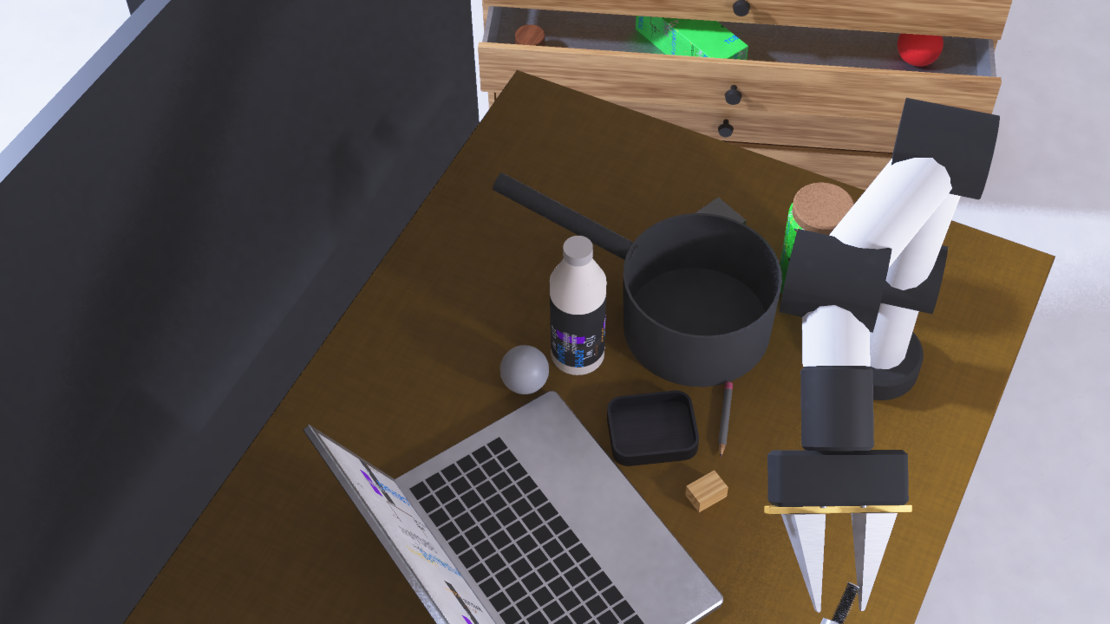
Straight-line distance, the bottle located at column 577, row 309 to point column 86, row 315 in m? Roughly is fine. 0.5 m
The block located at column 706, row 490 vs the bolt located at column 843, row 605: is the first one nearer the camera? No
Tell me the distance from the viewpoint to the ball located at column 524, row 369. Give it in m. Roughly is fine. 1.6 m
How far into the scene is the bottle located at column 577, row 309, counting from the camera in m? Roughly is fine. 1.6 m
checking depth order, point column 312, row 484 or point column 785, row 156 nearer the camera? Point column 312, row 484
